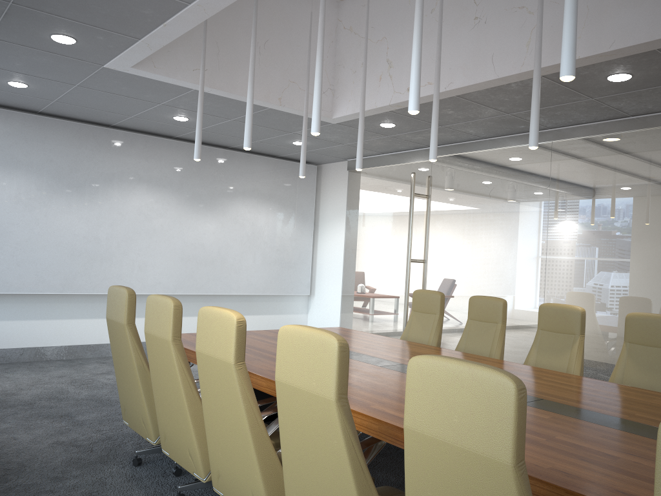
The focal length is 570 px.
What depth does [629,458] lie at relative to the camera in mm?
2536

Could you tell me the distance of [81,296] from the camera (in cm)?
852

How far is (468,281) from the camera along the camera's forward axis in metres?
8.21

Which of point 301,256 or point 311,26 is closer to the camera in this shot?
point 311,26

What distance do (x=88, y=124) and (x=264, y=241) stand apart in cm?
346

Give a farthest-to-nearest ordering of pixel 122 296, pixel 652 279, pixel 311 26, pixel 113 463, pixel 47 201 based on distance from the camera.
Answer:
pixel 47 201 → pixel 311 26 → pixel 652 279 → pixel 113 463 → pixel 122 296

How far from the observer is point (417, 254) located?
8991mm

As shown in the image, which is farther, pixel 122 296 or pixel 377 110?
pixel 377 110

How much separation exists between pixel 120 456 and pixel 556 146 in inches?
238

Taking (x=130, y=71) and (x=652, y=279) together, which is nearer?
(x=130, y=71)

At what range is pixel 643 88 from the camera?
5512 mm

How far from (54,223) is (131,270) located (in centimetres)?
129

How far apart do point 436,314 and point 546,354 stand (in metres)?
1.40

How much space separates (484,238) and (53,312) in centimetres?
627

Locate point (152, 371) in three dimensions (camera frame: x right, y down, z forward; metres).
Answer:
(-1.20, 0.83, 3.85)

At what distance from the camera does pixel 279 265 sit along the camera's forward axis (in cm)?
1048

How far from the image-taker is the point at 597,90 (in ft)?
18.5

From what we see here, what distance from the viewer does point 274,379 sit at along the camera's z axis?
374cm

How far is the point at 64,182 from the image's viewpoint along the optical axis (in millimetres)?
8155

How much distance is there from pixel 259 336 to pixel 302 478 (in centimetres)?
314

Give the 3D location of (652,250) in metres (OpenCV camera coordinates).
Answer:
(3.54, 0.03, 6.30)

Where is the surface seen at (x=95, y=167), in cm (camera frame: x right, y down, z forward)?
(-345, -118, 841)

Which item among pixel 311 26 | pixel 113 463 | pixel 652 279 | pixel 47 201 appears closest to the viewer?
pixel 113 463
